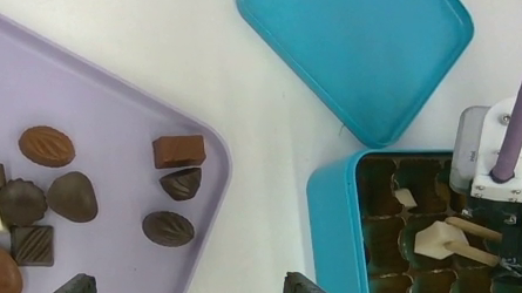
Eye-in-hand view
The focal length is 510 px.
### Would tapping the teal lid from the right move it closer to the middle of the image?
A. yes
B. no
A

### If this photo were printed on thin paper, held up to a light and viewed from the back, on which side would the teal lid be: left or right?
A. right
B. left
B

